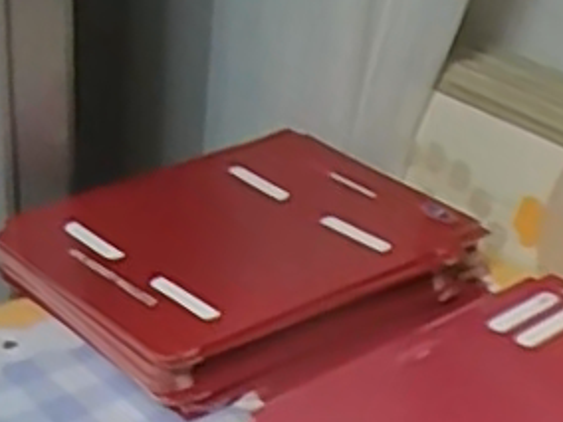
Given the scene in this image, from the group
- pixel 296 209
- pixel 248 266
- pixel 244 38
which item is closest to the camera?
pixel 248 266

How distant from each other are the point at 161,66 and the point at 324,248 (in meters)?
0.415

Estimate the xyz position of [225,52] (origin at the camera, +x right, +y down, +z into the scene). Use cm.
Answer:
(-4.8, -13.5, 96.1)

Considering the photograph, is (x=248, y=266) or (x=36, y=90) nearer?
(x=248, y=266)

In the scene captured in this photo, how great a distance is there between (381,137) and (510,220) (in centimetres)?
12.0

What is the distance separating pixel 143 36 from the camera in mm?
1067

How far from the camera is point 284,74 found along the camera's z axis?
0.918 meters

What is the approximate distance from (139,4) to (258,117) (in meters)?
0.200

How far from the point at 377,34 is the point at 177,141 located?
0.286 m

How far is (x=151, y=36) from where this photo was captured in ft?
3.473

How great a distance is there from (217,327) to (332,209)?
0.178 meters

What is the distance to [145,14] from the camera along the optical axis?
3.479 feet

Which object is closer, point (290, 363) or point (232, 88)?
point (290, 363)

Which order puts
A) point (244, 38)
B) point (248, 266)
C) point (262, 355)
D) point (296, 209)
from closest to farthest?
point (262, 355) → point (248, 266) → point (296, 209) → point (244, 38)

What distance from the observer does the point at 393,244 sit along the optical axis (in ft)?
2.347

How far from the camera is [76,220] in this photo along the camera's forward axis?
2.418 ft

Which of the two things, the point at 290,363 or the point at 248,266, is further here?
the point at 248,266

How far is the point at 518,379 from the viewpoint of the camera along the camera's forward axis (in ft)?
2.222

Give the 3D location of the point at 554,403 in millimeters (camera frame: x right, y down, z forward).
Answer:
(168, 119, 693)

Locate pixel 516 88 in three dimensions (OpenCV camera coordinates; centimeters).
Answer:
(16.3, -8.5, 79.3)

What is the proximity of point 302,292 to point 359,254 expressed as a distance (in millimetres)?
62

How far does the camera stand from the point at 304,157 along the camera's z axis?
2.692ft

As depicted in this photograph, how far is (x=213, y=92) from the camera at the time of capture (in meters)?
0.984
